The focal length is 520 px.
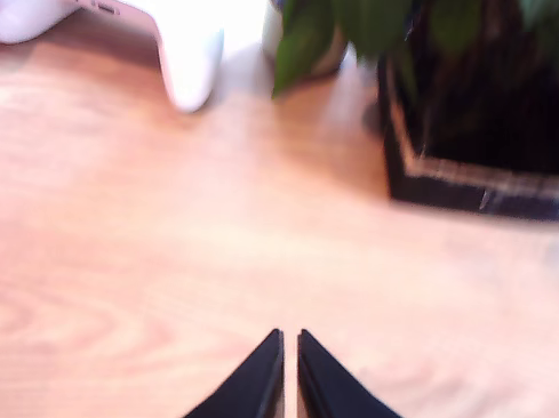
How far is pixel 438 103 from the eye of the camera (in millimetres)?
339

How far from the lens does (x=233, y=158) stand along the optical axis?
32.7 centimetres

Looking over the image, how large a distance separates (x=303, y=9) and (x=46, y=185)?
0.186 meters

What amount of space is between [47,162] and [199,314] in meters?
0.131

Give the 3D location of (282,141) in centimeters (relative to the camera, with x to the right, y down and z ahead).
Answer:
(0.2, -4.5, 34.4)

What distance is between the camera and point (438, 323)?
27.5 cm

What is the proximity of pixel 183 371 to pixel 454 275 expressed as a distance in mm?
160

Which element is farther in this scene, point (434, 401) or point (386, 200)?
point (386, 200)

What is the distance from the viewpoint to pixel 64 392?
0.741ft

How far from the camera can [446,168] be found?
28.9 centimetres

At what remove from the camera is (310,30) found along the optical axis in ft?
1.098

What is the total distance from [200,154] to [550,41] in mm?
197

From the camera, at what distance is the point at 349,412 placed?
0.285ft

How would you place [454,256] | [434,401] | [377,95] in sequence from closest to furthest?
1. [434,401]
2. [454,256]
3. [377,95]

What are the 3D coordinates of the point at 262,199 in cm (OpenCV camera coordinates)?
(-1.0, -0.6, 31.0)

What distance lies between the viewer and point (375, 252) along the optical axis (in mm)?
298

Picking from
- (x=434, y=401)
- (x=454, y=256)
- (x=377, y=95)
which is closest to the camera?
(x=434, y=401)

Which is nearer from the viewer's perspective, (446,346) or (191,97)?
(446,346)

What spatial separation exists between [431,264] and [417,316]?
0.037 meters

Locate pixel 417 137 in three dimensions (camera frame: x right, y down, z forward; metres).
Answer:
(0.086, -0.044, 0.324)

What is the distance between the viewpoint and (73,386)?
8.98 inches

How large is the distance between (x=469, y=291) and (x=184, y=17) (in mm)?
239

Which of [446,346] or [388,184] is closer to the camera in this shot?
[446,346]
